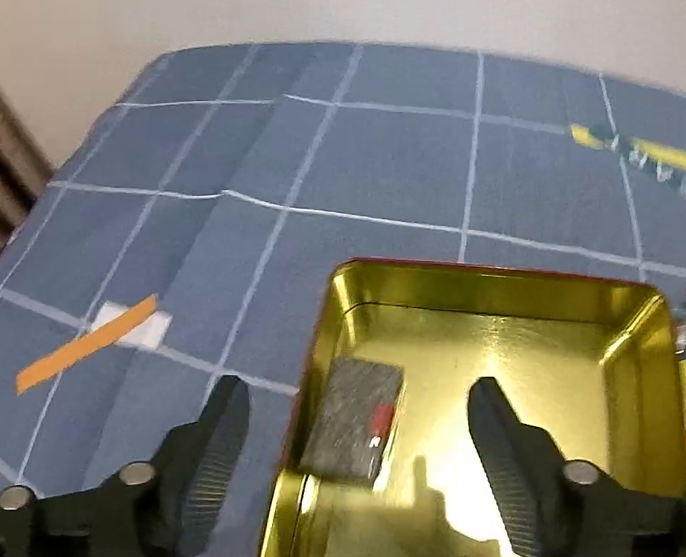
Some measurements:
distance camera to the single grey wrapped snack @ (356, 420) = 19.9 cm
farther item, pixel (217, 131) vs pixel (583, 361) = pixel (217, 131)
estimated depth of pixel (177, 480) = 7.4 cm
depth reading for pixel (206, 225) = 30.9 cm
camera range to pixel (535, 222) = 28.0 cm
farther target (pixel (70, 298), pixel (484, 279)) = pixel (70, 298)
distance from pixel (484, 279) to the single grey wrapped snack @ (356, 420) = 9.3 cm
